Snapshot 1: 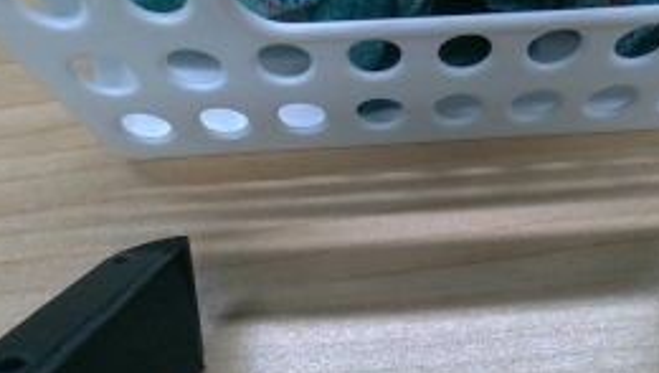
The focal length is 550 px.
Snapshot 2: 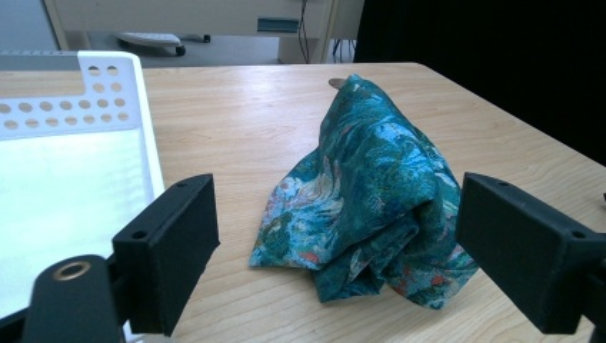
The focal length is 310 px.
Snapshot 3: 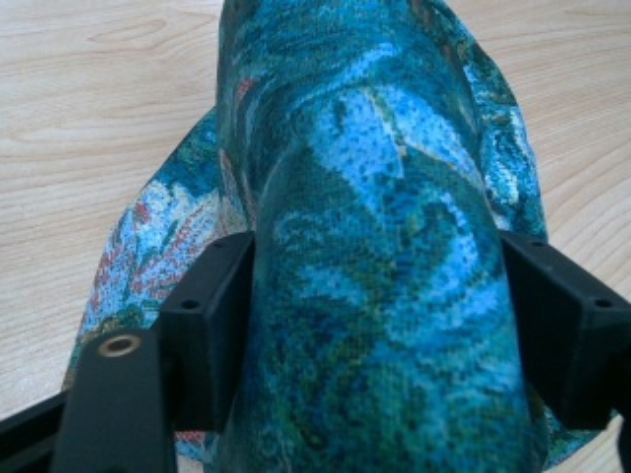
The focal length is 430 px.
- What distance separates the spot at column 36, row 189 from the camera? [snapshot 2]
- 23.0 centimeters
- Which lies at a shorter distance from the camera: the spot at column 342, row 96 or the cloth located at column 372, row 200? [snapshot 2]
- The cloth located at column 372, row 200
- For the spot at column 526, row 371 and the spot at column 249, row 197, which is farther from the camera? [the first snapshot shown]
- The spot at column 249, row 197
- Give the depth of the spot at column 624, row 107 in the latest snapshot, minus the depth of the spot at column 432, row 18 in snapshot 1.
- 15.7 centimeters
